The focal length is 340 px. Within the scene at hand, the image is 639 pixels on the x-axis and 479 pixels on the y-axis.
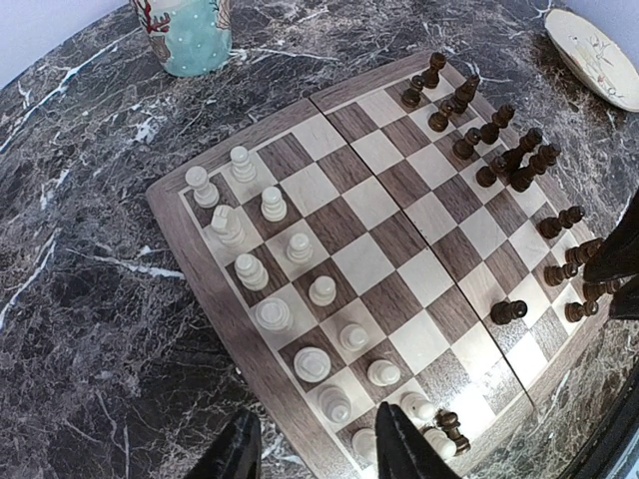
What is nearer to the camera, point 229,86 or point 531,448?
point 531,448

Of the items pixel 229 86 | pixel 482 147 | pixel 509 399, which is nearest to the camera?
pixel 509 399

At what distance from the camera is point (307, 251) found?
201mm

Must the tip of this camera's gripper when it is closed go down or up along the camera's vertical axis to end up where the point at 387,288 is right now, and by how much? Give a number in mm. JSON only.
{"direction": "up", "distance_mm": 24}

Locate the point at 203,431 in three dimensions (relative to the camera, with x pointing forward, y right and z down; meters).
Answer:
(0.200, -0.073, 0.129)

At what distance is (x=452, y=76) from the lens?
0.883 ft

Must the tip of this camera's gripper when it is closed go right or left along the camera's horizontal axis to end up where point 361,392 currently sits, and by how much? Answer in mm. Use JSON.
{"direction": "right", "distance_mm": 28}

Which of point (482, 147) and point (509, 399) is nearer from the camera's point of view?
point (509, 399)

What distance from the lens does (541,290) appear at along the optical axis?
21.1cm

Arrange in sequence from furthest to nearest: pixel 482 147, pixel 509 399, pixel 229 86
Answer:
pixel 229 86
pixel 482 147
pixel 509 399

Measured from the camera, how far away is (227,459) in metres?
0.07

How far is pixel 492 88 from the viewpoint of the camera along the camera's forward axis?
0.987 ft

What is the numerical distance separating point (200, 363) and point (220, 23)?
27.3 cm

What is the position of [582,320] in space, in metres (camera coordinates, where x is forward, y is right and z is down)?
(0.204, 0.212, 0.062)

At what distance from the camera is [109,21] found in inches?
12.73

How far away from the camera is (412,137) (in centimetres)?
24.4

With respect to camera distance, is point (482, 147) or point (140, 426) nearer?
point (140, 426)

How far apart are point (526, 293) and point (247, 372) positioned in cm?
19.7

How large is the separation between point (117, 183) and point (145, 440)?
203 millimetres

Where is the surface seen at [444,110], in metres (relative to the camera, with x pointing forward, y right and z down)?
(0.227, 0.098, -0.096)

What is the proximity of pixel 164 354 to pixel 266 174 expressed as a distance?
14.5 centimetres

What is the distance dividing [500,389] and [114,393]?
269 millimetres

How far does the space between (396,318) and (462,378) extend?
0.06 m

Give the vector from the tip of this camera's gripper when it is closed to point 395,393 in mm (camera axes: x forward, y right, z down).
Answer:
(97, 49, 38)

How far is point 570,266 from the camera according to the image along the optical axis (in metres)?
0.19

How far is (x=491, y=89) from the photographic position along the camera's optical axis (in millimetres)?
300

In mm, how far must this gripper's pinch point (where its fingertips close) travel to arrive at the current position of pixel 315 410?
104
